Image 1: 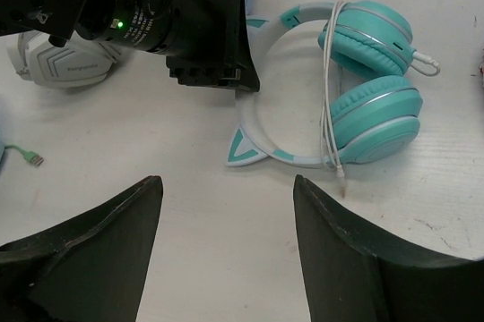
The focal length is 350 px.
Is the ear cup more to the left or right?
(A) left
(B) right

(B)

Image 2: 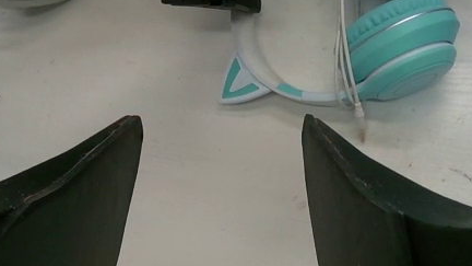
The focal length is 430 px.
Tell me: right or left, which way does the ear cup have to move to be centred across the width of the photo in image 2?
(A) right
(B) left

(B)

